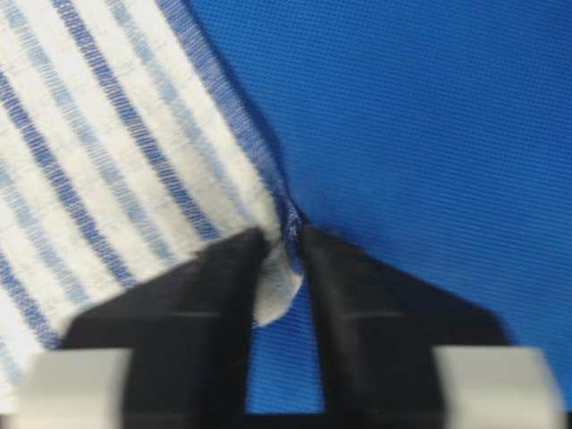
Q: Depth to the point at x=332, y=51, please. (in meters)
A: 0.171 meters.
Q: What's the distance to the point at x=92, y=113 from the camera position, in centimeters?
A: 17.1 centimeters.
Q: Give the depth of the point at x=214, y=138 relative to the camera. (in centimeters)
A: 17.0 centimeters.
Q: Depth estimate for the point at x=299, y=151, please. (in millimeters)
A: 170 millimeters.
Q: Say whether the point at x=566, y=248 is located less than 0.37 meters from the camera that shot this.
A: Yes.
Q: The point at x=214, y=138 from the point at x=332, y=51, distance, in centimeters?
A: 4.3 centimeters.
